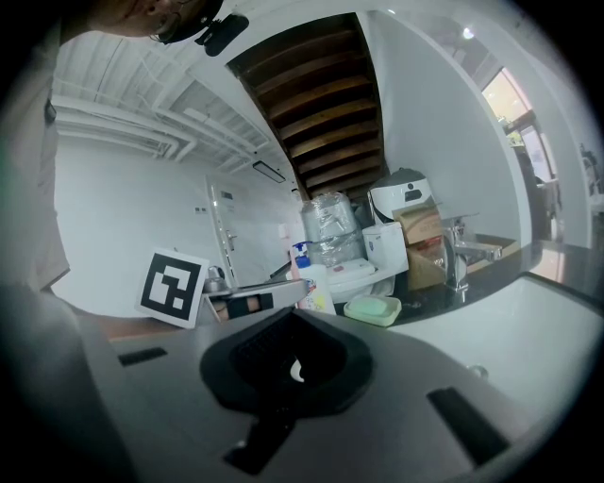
**Question:** Quick one: depth of pixel 204,142? No need to be exact. Tell me briefly.
**Answer:** The z-distance from the camera to pixel 204,142 is 5 feet.

**Question:** Quick one: depth of pixel 311,196? No need to be exact. Tell me briefly.
**Answer:** The z-distance from the camera to pixel 311,196 is 7 feet.

**Question:** Quick one: depth of pixel 216,232? No need to be exact. Tell me briefly.
**Answer:** The z-distance from the camera to pixel 216,232 is 6 feet.

**Question:** Quick one: depth of pixel 209,151? No need to be exact. Tell me briefly.
**Answer:** The z-distance from the camera to pixel 209,151 is 6 feet.

**Question:** Quick one: depth of pixel 315,292? No need to be exact. Tell me briefly.
**Answer:** The z-distance from the camera to pixel 315,292 is 1 foot.

**Question:** Quick one: depth of pixel 420,187? No need to be exact. Tell me briefly.
**Answer:** The z-distance from the camera to pixel 420,187 is 3 feet.

**Question:** What's the distance between pixel 402,322 and pixel 420,187? No need to be exact. Tell me briefly.
**Answer:** Measured in 3D, the distance from pixel 402,322 to pixel 420,187 is 4 feet.

**Question:** Estimate, in the real 3D scene, the distance from pixel 315,292 to pixel 209,151. No need to be exact. Tell me briefly.
**Answer:** The vector from pixel 315,292 to pixel 209,151 has a length of 9 feet.

